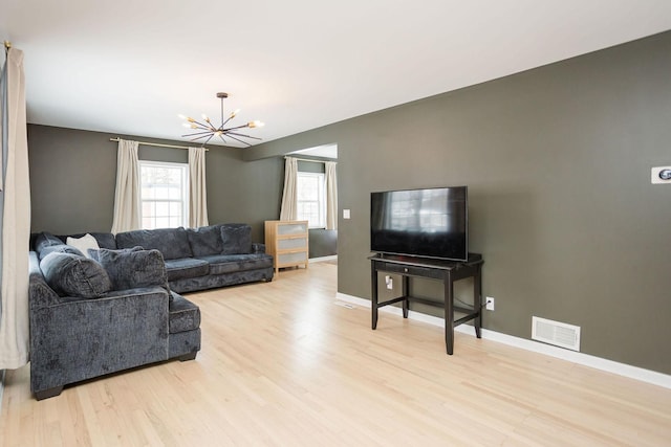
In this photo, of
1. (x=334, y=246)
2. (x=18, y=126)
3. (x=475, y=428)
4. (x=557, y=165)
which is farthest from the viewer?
(x=334, y=246)

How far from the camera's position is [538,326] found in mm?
3092

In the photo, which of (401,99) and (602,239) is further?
(401,99)

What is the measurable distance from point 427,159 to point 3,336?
3.92 metres

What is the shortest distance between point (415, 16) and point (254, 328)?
3207 mm

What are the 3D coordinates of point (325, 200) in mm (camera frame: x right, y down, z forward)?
(-243, -562, 8477)

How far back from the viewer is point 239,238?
6.33 m

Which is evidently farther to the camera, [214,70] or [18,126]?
[214,70]

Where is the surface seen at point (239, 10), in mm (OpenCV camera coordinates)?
(-608, -1349, 2205)

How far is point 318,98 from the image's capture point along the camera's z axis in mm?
3947

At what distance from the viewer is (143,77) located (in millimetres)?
3328

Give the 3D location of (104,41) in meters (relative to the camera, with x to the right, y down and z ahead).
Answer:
(-1.73, -1.36, 2.60)

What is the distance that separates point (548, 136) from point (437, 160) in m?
1.09

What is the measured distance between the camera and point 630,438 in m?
1.92

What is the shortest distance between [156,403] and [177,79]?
2.81m

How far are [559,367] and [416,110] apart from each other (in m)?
2.88

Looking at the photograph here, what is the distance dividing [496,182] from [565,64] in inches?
43.6

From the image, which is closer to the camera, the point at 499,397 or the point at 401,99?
the point at 499,397

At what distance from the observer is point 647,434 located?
1.95 m

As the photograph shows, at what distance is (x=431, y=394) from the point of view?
2400 millimetres

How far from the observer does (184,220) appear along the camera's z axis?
6531 millimetres

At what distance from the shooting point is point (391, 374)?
270 cm

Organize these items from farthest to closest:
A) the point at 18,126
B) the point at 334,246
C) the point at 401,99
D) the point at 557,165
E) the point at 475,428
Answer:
the point at 334,246 → the point at 401,99 → the point at 557,165 → the point at 18,126 → the point at 475,428
